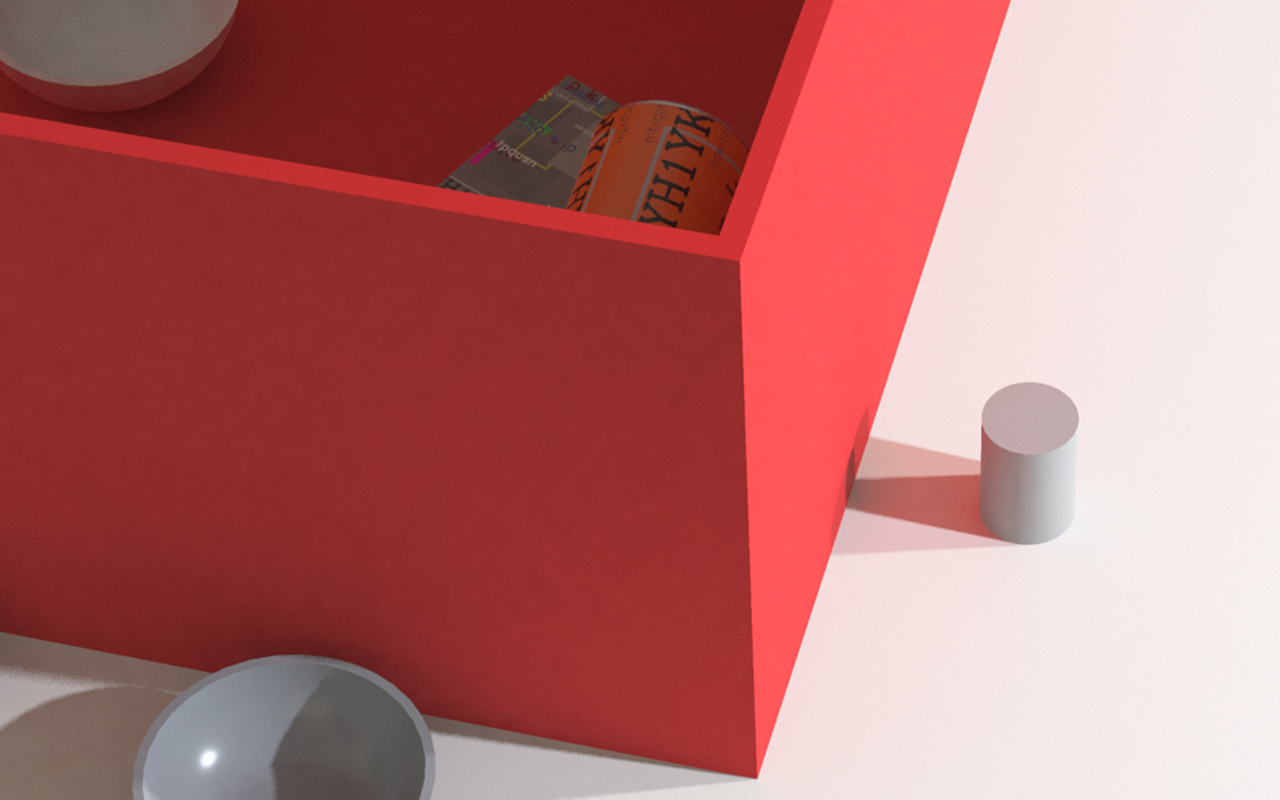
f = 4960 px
- Check if the spot at column 798, row 1 is closer to camera than the spot at column 145, row 295. Return JSON.
- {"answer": false}
- In this image, is the cylinder @ column 1028, row 463 over 2 m away from the camera? Return JSON.
- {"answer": false}
- Estimate how far from the lens the spot at column 308, row 686 is. In m, please. Return JSON.
- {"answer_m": 1.46}
